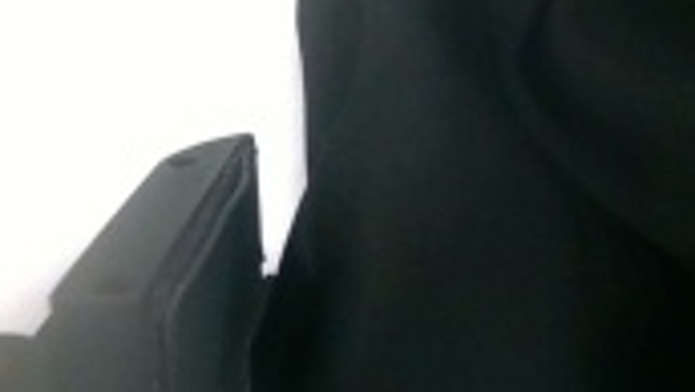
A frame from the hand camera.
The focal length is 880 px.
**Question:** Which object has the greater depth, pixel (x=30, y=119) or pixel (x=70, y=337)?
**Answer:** Pixel (x=30, y=119).

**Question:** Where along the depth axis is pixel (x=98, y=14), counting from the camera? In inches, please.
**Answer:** About 6.2 inches.

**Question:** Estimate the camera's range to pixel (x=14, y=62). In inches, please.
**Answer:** About 6.2 inches.

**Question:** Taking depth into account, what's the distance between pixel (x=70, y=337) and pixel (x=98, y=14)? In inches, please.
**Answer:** About 4.0 inches.

